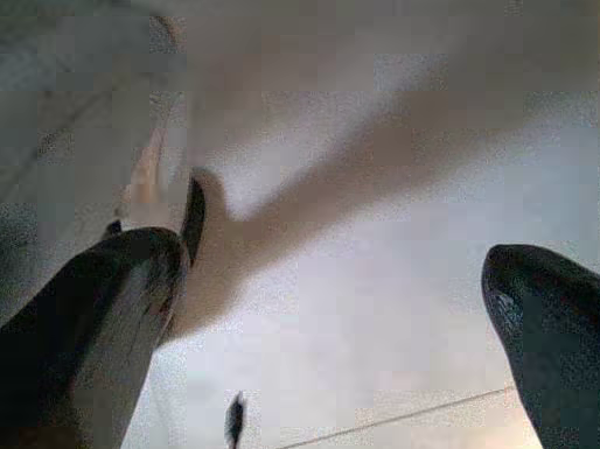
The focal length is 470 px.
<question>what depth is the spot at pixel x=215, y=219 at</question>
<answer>524 mm</answer>
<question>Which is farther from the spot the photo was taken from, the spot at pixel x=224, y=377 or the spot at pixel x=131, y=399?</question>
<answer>the spot at pixel x=224, y=377</answer>
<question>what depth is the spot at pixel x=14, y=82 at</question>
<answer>102 mm</answer>
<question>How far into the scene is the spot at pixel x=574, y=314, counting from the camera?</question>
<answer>71 mm</answer>
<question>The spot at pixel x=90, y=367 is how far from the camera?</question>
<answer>62 mm</answer>
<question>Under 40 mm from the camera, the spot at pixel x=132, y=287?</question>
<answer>no</answer>
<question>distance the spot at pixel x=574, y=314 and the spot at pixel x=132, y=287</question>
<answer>68 mm</answer>
